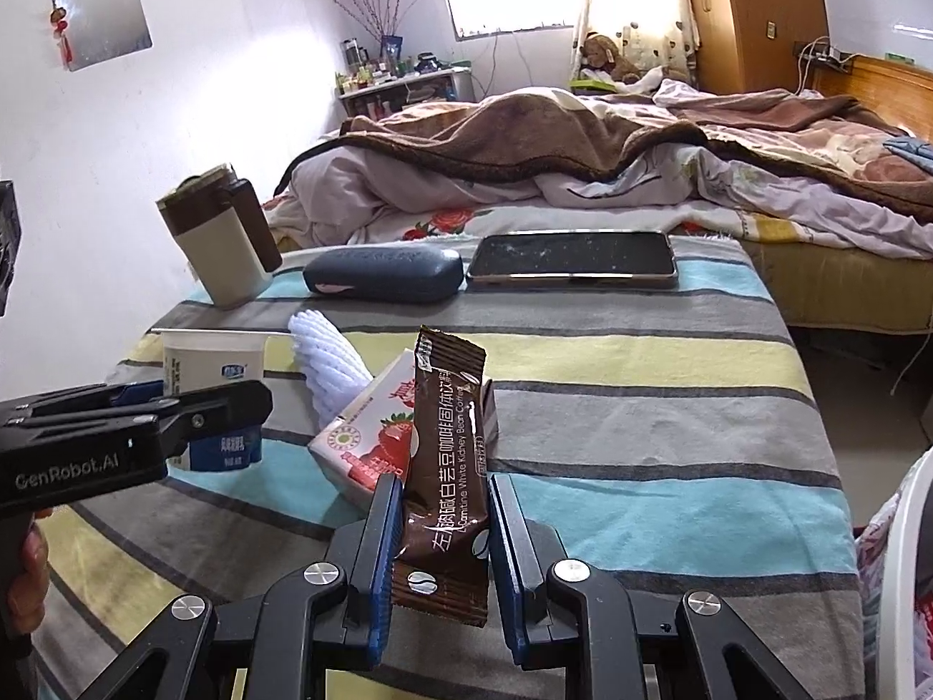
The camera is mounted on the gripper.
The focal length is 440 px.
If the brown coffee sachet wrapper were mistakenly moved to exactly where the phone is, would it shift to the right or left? right
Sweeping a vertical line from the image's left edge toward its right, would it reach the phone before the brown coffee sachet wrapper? no
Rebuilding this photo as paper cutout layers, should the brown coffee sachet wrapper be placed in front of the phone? yes
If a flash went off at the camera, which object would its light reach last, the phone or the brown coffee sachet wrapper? the phone
